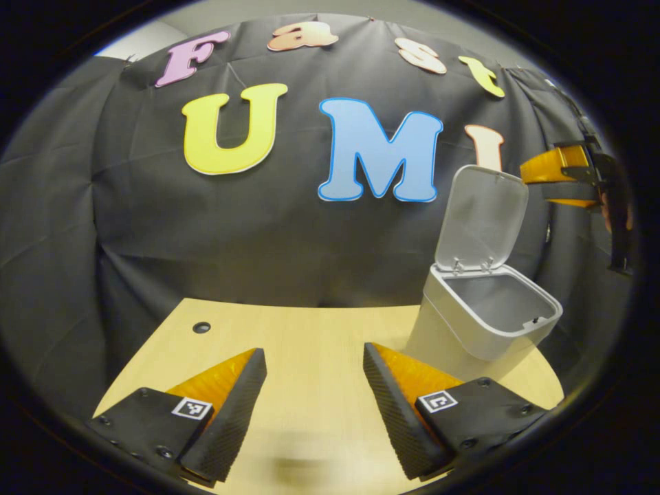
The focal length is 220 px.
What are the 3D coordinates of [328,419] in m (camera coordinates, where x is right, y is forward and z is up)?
(0.010, 0.285, -0.354)

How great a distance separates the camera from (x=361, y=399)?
33.6 centimetres

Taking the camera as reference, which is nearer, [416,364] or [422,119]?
[416,364]

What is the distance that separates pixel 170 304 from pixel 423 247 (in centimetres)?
87.2

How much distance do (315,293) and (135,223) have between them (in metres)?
0.65

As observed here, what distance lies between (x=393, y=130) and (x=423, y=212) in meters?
0.26

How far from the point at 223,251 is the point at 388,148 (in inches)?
21.54

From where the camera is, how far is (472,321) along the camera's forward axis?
0.21 meters

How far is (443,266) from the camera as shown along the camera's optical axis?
35.0 centimetres

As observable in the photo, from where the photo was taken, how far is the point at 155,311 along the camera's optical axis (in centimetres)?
62.4

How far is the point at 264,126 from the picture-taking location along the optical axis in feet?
1.52

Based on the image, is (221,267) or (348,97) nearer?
(348,97)

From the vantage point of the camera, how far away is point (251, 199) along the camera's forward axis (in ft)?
1.73

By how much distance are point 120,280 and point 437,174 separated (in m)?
1.19

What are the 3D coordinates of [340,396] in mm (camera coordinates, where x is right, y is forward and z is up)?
(31, 342, -333)

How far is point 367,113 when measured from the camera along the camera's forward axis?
0.47 meters

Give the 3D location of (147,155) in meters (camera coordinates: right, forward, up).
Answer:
(-0.546, 0.441, 0.335)

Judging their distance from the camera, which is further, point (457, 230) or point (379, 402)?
point (457, 230)

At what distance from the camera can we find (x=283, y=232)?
56.4 cm

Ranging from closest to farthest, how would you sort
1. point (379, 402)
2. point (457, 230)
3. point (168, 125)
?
point (379, 402) < point (457, 230) < point (168, 125)

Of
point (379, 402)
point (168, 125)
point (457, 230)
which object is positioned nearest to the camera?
point (379, 402)

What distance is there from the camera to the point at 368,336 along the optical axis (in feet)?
1.75

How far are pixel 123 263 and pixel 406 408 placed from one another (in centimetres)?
93.8
